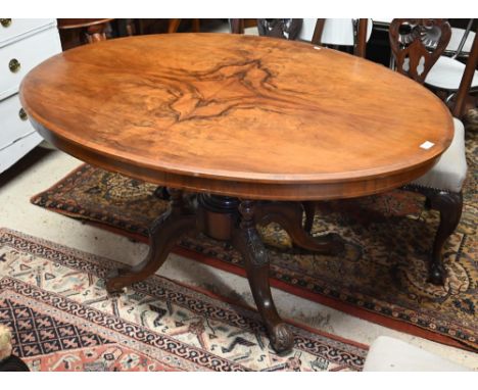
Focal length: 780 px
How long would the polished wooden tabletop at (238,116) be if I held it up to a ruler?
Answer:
About 1.32 m, I think.
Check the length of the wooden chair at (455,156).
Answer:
1.01 m, roughly.
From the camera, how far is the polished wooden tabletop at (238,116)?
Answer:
The depth is 2.41 m.
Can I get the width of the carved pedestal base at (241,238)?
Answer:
It measures about 0.66 m.
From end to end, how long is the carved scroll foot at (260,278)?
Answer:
I'd put the carved scroll foot at (260,278) at 0.54 m.
